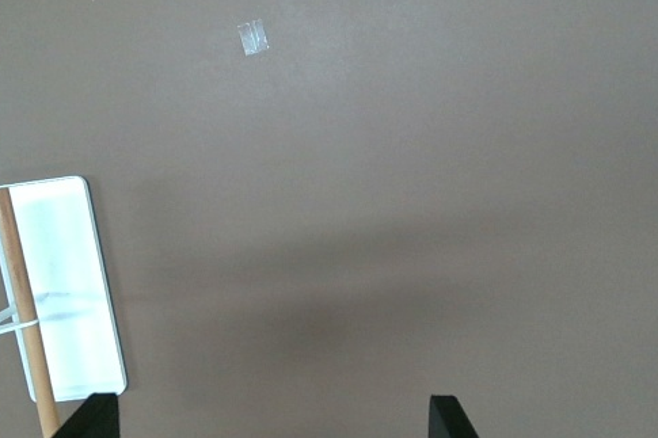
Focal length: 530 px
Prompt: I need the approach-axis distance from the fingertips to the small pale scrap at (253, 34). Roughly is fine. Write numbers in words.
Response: thirty-seven centimetres

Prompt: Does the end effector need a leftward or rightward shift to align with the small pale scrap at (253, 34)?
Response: left

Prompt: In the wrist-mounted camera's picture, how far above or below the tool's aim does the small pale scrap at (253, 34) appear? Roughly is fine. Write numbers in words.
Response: twenty centimetres up

